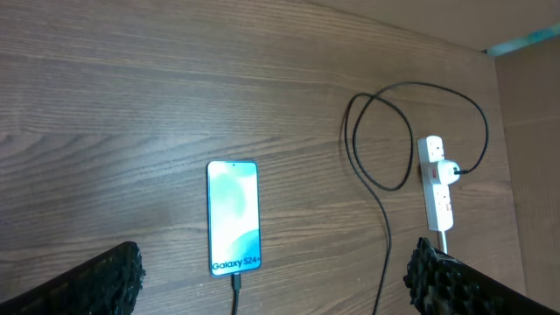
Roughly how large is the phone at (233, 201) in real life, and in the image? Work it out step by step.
True span ≈ 15.7 cm
Edge pixels: (232, 161), (236, 272)
Span in the image = √((236 − 232)² + (272 − 161)²) = 111 px
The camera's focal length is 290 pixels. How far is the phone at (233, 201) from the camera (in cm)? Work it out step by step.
Depth = focal length × true span / span in the image = 290 × 15.7 / 111 = 41.0 cm
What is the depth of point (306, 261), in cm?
46.8
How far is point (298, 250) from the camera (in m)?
0.462
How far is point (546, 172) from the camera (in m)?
0.765
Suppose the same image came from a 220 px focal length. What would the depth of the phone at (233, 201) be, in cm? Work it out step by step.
Depth = focal length × true span / span in the image = 220 × 15.7 / 111 = 31.1 cm
